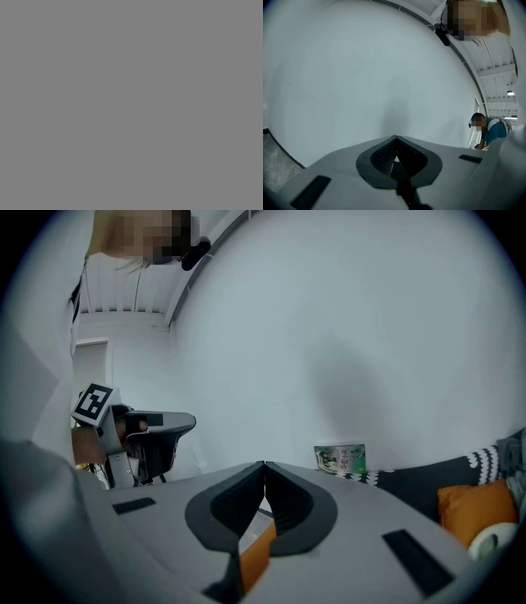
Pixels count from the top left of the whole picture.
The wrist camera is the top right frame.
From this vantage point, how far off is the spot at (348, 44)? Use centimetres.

The spot at (348, 44) sits about 44 cm away.

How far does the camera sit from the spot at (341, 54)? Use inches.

Approximately 17 in.

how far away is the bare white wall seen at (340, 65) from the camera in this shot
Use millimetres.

439 mm or so.

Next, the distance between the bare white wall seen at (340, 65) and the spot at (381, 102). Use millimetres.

Somewhere around 463 mm.

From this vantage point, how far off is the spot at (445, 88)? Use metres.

Maybe 0.79 m.

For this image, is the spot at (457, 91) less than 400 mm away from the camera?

no

